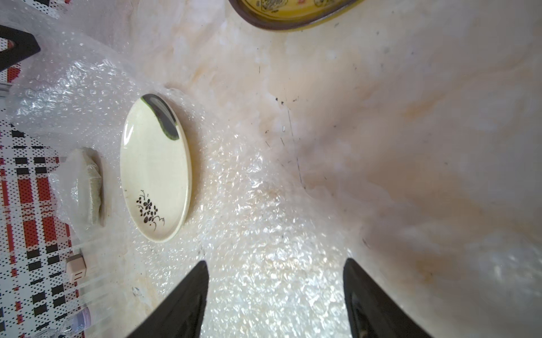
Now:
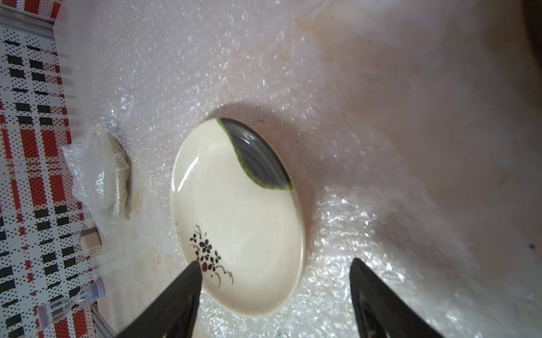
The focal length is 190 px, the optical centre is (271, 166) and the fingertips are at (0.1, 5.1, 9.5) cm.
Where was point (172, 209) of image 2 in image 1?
[122, 179]
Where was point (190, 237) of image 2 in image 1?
[137, 200]
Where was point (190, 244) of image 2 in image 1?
[136, 205]
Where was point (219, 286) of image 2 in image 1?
[155, 229]
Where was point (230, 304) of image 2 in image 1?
[159, 237]
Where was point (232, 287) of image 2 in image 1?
[163, 227]
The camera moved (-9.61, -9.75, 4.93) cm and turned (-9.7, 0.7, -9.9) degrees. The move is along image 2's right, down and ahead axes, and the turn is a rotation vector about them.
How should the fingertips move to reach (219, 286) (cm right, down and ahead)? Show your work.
Same point in image 1: (155, 229)
Lens distortion: small
Corrected for the turn = (155, 229) rotated by (9.7, -0.7, 9.9) degrees = (149, 175)
Parallax in y = 175 - 286 = -111 px
Pixels from centre = 175 - 166 = 9 px
Depth = (focal length × move down - pixels from centre × move ahead) / parallax = (190 × (-9.75) - 9 × 4.93) / (-111) = (-1852.5 - 44.37) / (-111) = -1896.87 / (-111) = 17.1 cm
Right of the camera ≈ -4.7 cm
Down from the camera ≈ 10.1 cm
From the fingertips = (right, down, depth) - fingertips = (-4.7, 10.1, 17.1) - (0.1, 5.1, 9.5) = (-4.8, 5.0, 7.6) cm
Would closing now pinch that exact spot? no
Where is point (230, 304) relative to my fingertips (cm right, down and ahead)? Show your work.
Same point in image 1: (159, 237)
Lens distortion: small
Corrected for the turn = (159, 237) rotated by (9.7, -0.7, 9.9) degrees = (153, 183)
Parallax in y = 183 - 304 = -121 px
Pixels from centre = 183 - 166 = 17 px
Depth = (focal length × move down - pixels from centre × move ahead) / parallax = (190 × (-9.75) - 17 × 4.93) / (-121) = (-1852.5 - 83.81) / (-121) = -1936.31 / (-121) = 16.0 cm
Right of the camera ≈ -3.5 cm
Down from the camera ≈ 10.9 cm
From the fingertips = (right, down, depth) - fingertips = (-3.5, 10.9, 16.0) - (0.1, 5.1, 9.5) = (-3.6, 5.8, 6.5) cm
Would closing now pinch that exact spot? no
